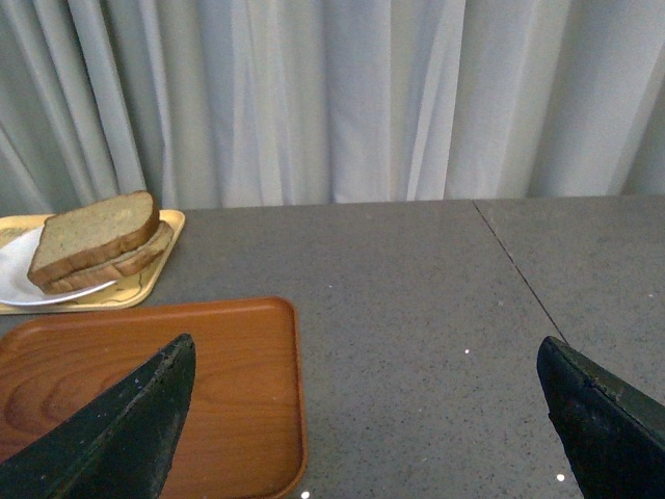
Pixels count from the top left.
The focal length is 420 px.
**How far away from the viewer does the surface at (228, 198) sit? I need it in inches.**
Around 26.6 inches.

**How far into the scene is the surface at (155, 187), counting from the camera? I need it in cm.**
It's 67.6 centimeters away.

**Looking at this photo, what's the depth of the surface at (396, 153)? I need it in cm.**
I'd estimate 62.9 centimeters.

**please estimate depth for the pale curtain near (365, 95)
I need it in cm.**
It's about 57.2 centimeters away.

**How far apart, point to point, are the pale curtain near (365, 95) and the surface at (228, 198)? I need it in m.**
~0.272 meters

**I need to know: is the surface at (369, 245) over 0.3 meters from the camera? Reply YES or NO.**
YES

